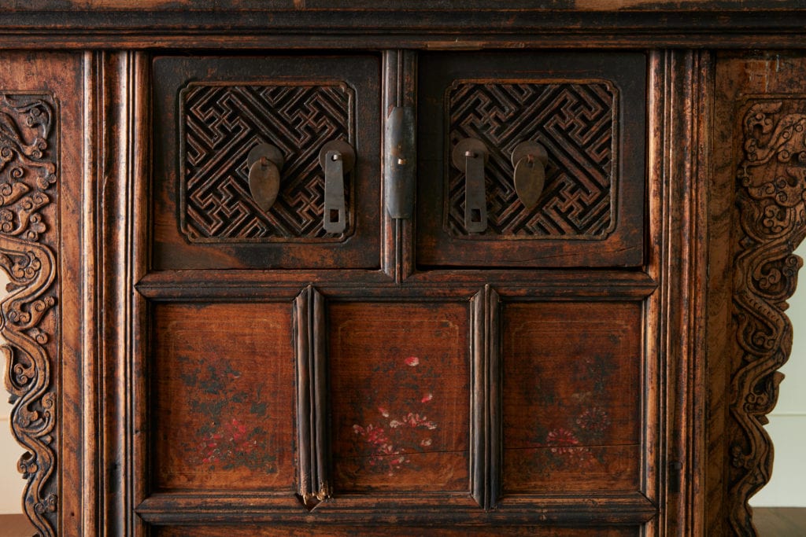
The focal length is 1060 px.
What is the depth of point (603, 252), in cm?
103.3
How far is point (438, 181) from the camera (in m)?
1.036
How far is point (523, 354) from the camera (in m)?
1.037
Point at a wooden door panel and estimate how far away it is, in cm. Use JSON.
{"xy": [224, 145], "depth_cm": 103.4}
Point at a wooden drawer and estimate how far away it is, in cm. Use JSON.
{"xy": [570, 170], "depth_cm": 103.7}
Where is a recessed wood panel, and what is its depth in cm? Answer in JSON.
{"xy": [571, 398], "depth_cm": 103.9}
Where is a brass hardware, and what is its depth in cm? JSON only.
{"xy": [400, 162], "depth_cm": 101.8}
